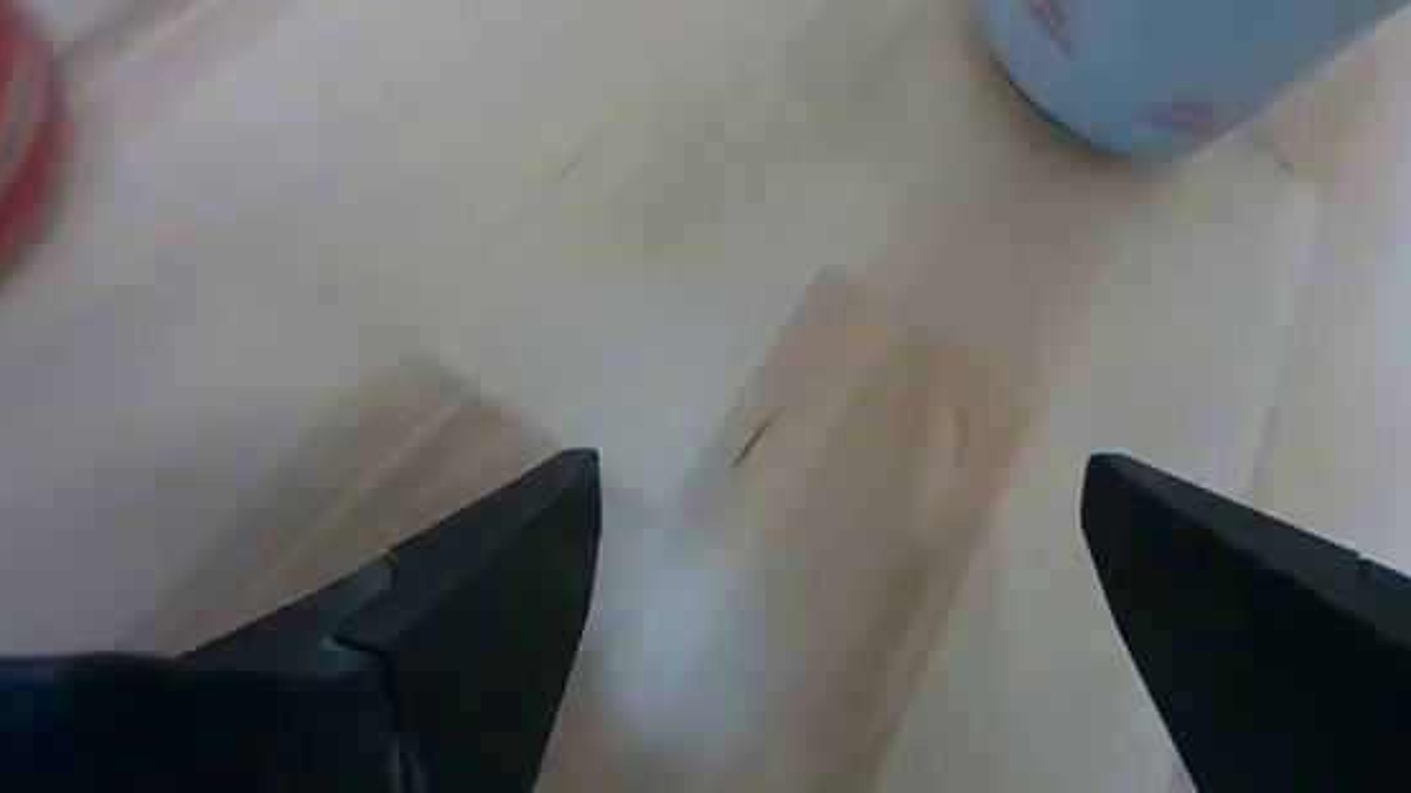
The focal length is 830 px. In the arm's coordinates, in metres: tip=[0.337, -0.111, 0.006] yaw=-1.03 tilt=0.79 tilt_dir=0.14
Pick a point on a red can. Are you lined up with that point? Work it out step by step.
Red can: at (6, 69)
Going straight down, the gripper lands at: (809, 503)
Error right in the image ~ -0.103 m
Error up in the image ~ 0.042 m
Image right, in the arm's axes = (cos(yaw), sin(yaw)) = (cos(-1.03), sin(-1.03)) = (0.515, -0.857)
Image up, in the arm's axes = (-sin(yaw), cos(yaw)) = (0.857, 0.515)
Move = error right * image right + error up * image up = -0.103 * (0.515, -0.857) + 0.042 * (0.857, 0.515) = (-0.017, 0.110) m
Goal = tip + move = (0.337, -0.111) + (-0.017, 0.110) = (0.320, -0.001) m
Length of the move = sqrt((-0.017)**2 + 0.110**2) = 0.111 m
Lined up (within 0.02 m)? 0.111 >= 0.02, so no
